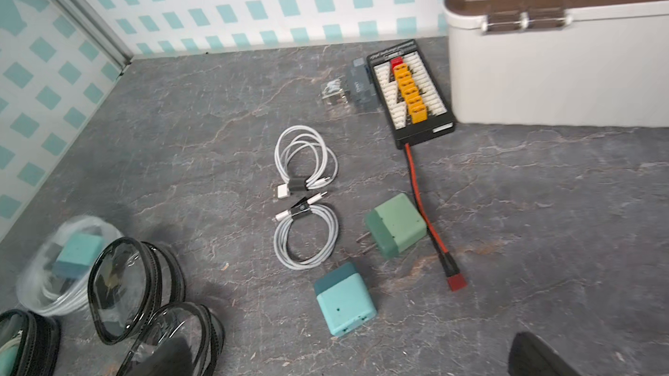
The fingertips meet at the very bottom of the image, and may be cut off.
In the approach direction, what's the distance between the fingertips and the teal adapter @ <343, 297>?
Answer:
~13.7 centimetres
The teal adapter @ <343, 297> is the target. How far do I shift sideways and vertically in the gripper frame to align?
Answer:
Left by 0.5 centimetres, then down by 11.4 centimetres
